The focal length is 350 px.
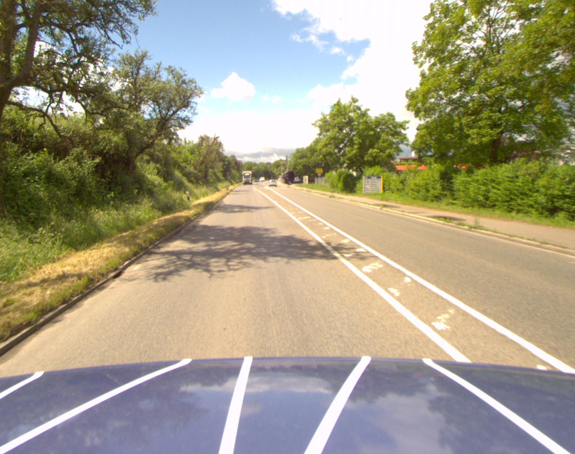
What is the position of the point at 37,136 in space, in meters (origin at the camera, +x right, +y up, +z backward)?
(-9.11, 3.25, -11.40)

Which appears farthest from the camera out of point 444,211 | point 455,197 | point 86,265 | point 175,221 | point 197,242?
point 455,197

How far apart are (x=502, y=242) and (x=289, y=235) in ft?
18.1

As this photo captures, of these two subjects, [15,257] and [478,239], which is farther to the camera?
[478,239]

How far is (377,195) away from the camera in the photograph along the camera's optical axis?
27.8 meters

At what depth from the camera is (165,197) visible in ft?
70.9

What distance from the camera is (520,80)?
1568 cm

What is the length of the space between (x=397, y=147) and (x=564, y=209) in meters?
22.7

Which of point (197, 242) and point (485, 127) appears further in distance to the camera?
point (485, 127)

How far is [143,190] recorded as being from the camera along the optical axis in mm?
19253

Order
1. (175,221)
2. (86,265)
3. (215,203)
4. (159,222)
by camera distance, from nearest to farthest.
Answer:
(86,265)
(175,221)
(159,222)
(215,203)

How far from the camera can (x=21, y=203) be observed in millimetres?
9230

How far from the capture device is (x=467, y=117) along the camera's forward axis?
17.4 m

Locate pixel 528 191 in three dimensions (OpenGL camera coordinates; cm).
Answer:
(876, 140, -1391)

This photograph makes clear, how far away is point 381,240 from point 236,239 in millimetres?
3909

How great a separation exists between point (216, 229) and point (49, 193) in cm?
542

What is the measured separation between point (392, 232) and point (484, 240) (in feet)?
7.70

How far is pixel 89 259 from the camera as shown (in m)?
7.25

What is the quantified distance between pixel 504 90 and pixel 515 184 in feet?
14.5

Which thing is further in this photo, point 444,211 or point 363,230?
point 444,211

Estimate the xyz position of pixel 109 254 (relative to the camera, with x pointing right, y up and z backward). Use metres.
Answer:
(-3.80, -0.58, -7.14)

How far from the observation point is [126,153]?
55.6ft

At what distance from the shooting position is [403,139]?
33237 mm
